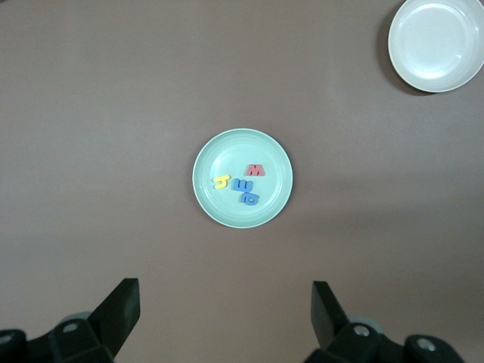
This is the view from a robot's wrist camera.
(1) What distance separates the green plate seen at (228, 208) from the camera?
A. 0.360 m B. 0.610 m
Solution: B
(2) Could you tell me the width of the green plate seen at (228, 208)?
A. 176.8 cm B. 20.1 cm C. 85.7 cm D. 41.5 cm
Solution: B
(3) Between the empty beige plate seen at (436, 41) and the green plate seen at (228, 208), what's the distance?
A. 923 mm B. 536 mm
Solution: B
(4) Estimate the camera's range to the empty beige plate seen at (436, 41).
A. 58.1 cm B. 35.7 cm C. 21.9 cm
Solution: A
